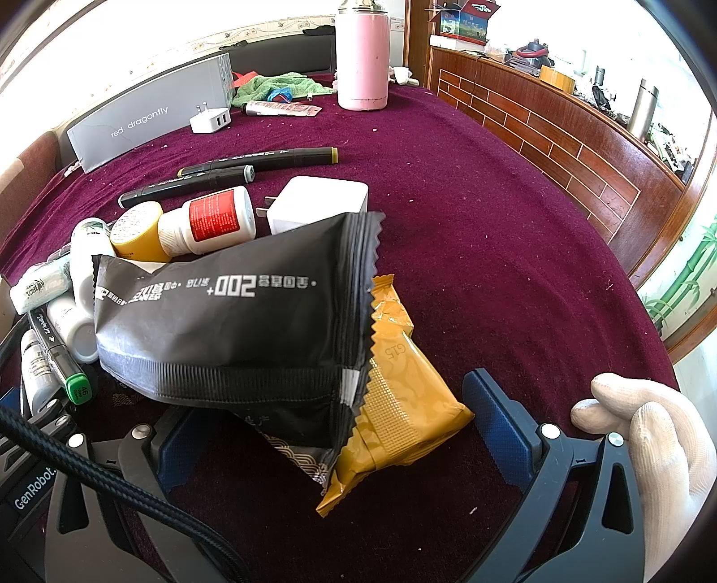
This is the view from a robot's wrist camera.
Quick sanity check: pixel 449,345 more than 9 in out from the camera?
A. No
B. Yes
A
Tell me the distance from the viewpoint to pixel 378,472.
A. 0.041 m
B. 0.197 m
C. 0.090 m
C
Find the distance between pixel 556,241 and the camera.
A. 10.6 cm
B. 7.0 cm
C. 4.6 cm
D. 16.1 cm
D
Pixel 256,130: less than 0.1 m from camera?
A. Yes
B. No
B
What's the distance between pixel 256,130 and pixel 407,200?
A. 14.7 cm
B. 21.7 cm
B
